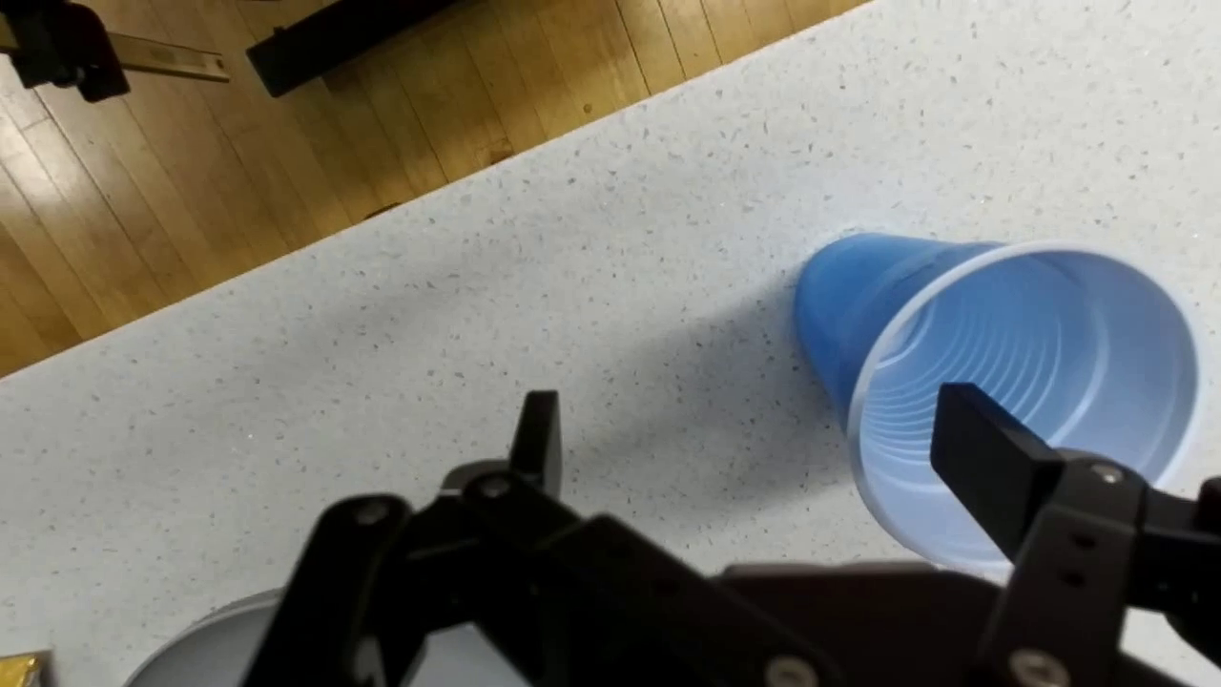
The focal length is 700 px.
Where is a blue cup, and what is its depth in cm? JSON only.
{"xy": [1041, 321], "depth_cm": 22.4}
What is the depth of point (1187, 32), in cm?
26.1
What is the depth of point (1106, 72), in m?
0.27
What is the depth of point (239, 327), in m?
0.29
